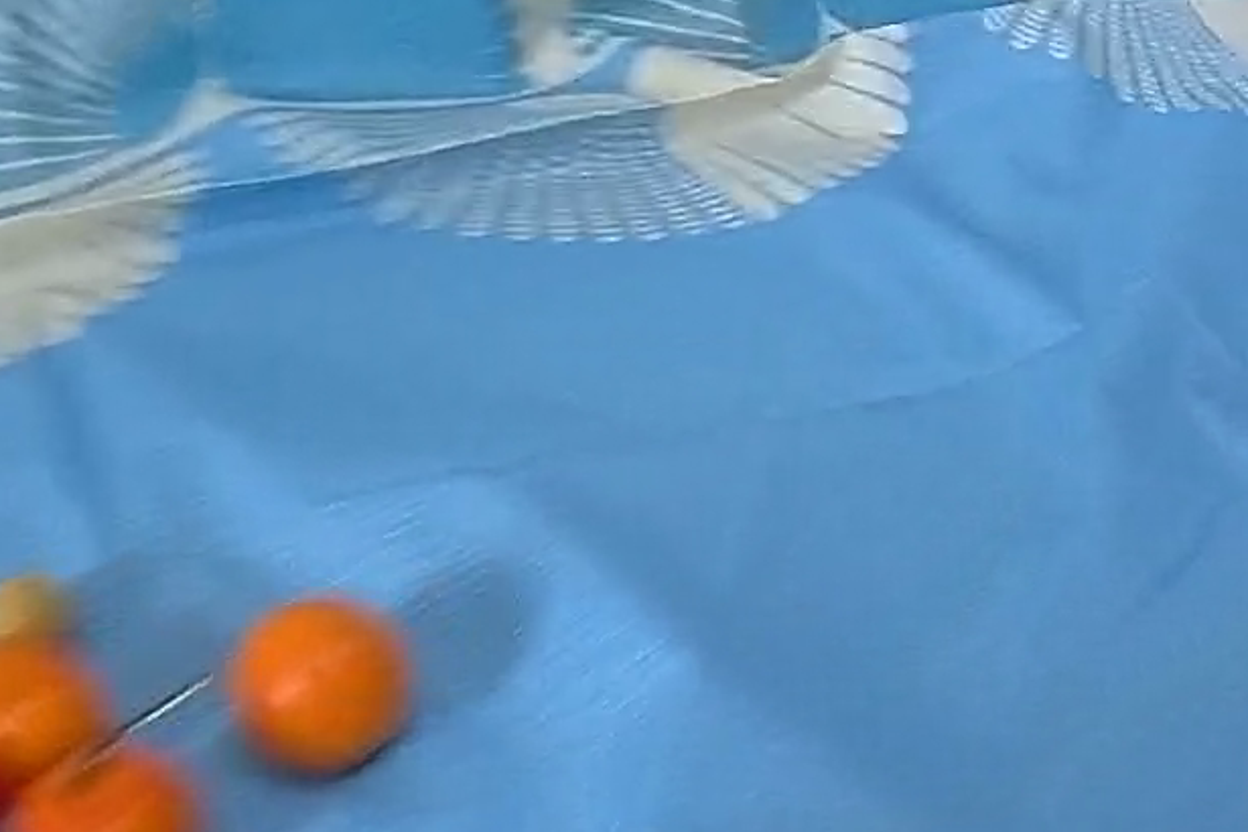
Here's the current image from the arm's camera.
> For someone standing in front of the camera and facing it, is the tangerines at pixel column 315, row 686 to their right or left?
right
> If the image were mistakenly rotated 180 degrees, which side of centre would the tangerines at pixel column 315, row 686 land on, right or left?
right
